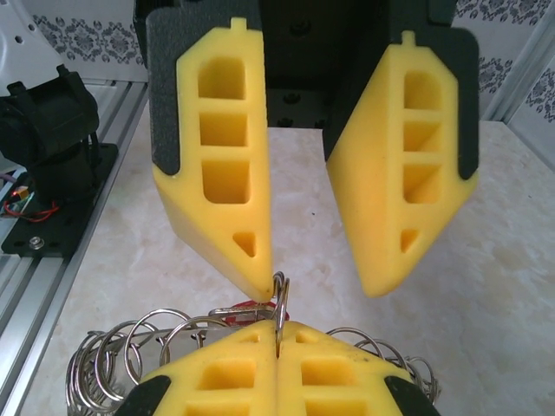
- Find the depth of point (397, 242). I need it in inches. Format: JSON
- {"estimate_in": 3.3}
- Is point (231, 365) at a shallower depth than point (336, 284)? Format: JSON
- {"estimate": true}
- Estimate the camera's range to point (355, 219). I need it in inches. Format: JSON
- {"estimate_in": 4.1}
- What's the camera depth reading for point (196, 34) (inches)? Format: JSON
- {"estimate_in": 3.0}
- Judging from the image, how far is point (196, 34) from point (336, 284) (inches)? Format: JSON
- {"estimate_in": 13.0}
